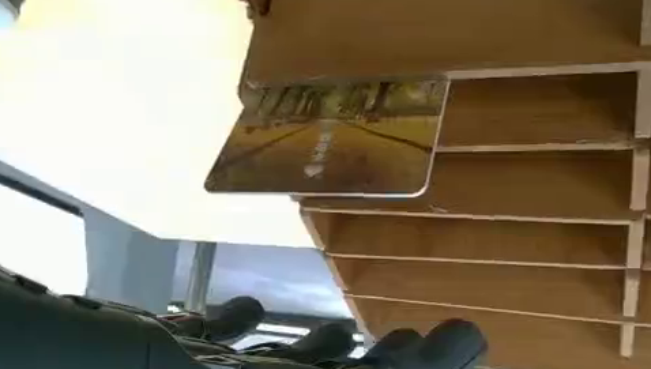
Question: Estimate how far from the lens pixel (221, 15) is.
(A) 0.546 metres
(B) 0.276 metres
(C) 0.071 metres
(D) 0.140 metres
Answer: B

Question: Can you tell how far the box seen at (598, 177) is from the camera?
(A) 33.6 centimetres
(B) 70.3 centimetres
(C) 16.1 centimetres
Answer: C

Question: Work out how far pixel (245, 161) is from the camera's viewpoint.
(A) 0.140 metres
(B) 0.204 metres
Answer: A

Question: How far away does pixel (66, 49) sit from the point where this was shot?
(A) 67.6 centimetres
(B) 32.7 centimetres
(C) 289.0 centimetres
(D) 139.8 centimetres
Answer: B

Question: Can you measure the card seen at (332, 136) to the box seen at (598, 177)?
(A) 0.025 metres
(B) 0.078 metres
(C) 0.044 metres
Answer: B

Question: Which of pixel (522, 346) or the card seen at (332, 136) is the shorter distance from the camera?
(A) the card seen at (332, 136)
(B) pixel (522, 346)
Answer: A

